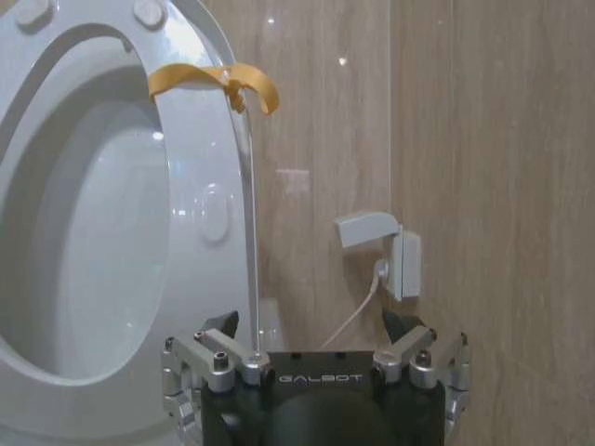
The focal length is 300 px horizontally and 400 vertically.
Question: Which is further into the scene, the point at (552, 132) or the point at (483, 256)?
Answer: The point at (483, 256)

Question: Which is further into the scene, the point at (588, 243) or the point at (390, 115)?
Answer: The point at (390, 115)

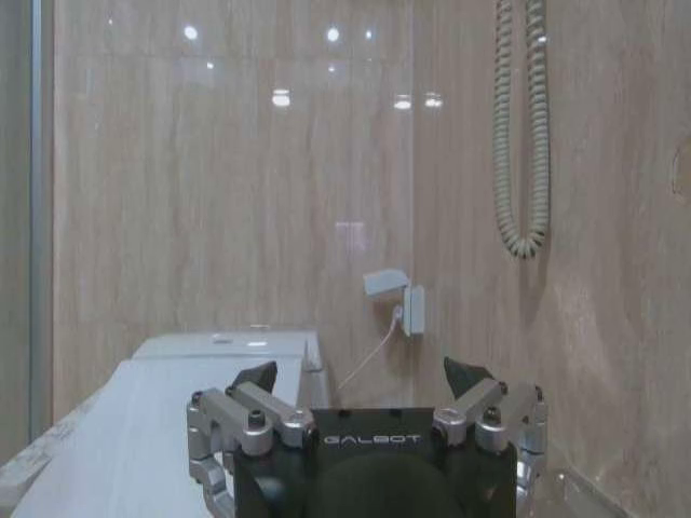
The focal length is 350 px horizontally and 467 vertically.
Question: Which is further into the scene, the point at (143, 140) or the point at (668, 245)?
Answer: The point at (143, 140)

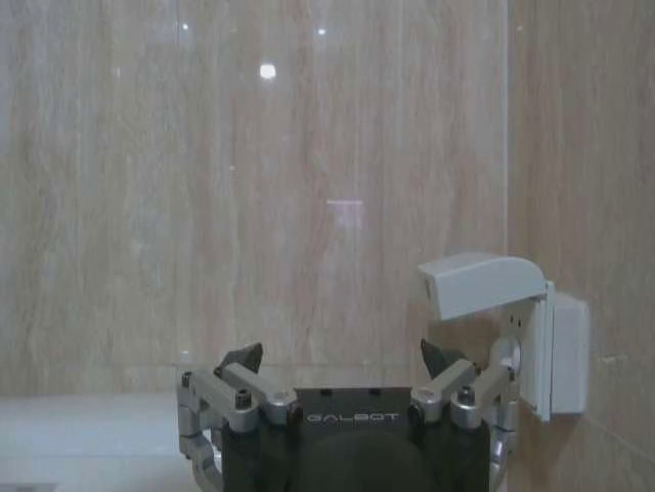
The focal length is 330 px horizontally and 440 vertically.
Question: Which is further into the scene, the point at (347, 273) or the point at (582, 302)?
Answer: The point at (347, 273)

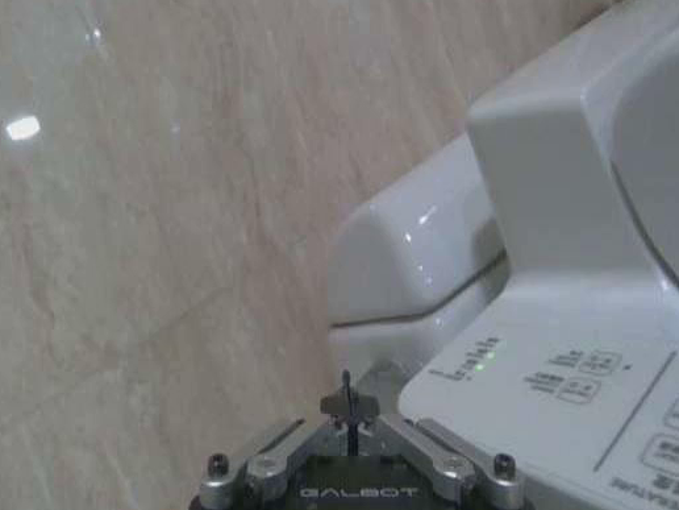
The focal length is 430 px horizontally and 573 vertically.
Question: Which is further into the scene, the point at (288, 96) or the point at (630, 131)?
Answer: The point at (288, 96)

